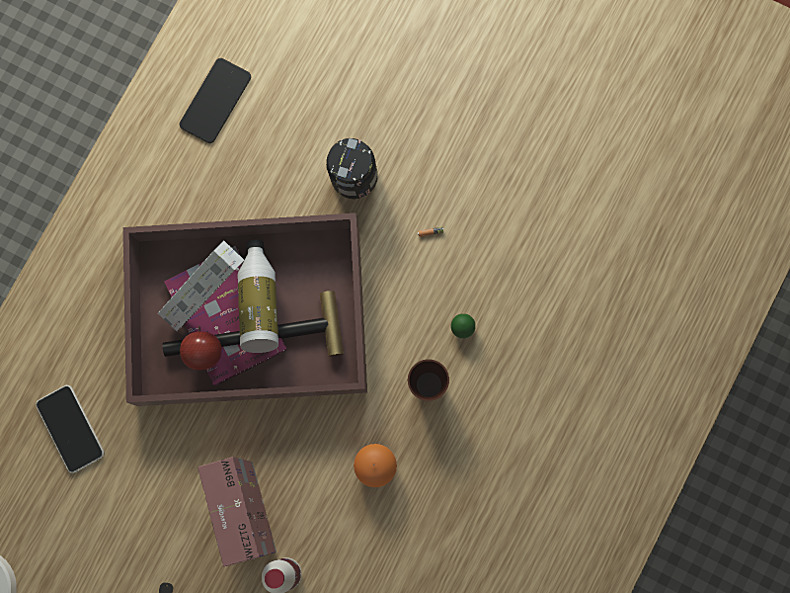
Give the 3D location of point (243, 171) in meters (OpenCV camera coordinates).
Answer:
(-0.269, -0.222, 2.261)

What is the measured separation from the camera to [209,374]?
7.162ft

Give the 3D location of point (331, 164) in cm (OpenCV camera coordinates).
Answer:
(-10.7, -22.2, 214.3)

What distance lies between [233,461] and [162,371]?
307 mm

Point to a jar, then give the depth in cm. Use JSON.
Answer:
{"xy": [352, 168], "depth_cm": 214.1}

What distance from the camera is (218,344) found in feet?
7.026

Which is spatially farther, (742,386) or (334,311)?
(742,386)

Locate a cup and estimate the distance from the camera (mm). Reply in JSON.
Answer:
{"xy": [428, 380], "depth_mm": 2183}

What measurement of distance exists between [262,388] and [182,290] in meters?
0.212

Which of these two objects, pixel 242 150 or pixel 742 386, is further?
pixel 742 386

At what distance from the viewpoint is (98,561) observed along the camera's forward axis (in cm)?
215.8

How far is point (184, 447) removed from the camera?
7.167 feet

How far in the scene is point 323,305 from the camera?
2.189 meters

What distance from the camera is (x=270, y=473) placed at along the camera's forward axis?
2.171 m

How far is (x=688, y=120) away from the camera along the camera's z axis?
88.40 inches

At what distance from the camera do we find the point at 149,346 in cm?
221.3

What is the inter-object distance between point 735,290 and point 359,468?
714 mm

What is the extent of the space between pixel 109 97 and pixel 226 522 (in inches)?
63.49
